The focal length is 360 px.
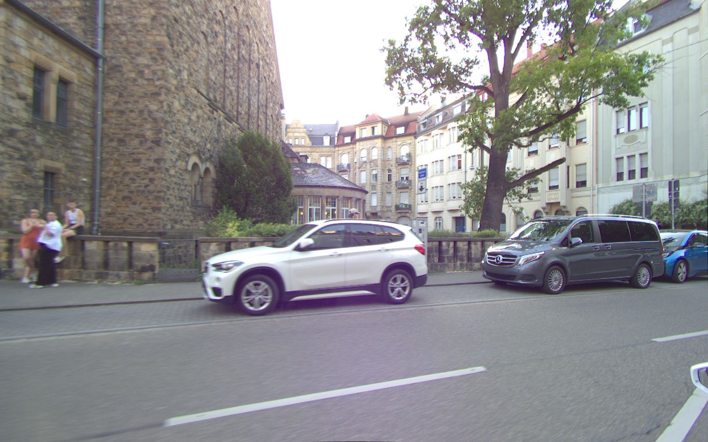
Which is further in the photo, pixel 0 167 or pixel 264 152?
pixel 264 152

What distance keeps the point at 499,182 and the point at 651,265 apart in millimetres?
9285

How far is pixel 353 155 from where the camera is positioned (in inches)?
2486

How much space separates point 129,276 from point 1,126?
508 cm

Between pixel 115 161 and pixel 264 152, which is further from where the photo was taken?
pixel 264 152

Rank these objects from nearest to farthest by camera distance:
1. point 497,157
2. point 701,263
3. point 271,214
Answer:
point 701,263
point 271,214
point 497,157

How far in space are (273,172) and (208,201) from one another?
3132mm

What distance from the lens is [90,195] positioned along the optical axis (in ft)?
39.8

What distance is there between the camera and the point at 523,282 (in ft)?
28.2

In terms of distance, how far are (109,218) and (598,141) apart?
34.0m

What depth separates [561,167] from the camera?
32.3 meters

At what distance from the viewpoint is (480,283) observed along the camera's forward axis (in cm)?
961

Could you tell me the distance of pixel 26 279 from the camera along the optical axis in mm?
8469

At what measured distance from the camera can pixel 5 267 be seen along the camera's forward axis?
8.92 meters

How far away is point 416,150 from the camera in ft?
181

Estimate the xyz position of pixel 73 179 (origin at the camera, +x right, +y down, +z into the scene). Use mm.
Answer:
(-8970, -1352, 11485)

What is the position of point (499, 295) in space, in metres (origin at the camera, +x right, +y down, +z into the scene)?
(3.10, 1.50, 7.88)

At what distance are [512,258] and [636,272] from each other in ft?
13.0

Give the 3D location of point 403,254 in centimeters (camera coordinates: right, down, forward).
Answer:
(92, 59, 719)

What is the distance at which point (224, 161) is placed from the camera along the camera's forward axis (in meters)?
15.6

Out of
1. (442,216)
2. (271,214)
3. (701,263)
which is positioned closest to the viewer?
(701,263)

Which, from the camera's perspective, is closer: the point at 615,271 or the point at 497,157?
the point at 615,271

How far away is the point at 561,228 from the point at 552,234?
0.27 m
